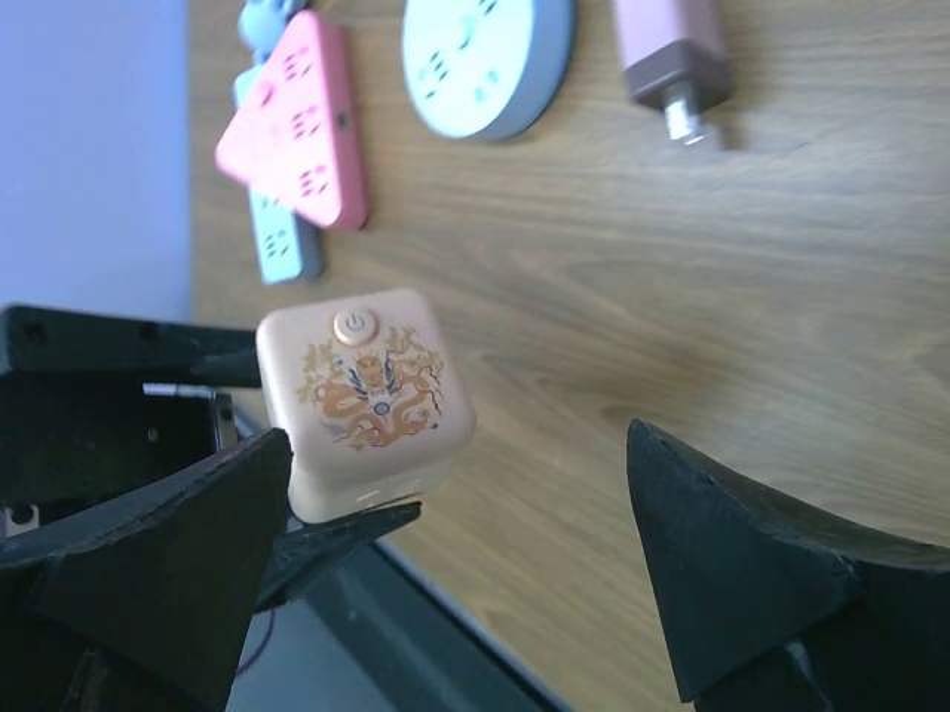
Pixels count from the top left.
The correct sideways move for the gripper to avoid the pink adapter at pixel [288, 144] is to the right.
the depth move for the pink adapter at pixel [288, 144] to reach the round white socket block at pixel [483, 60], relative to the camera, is closer
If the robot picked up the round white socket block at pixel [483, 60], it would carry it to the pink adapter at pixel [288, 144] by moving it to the left in the frame.
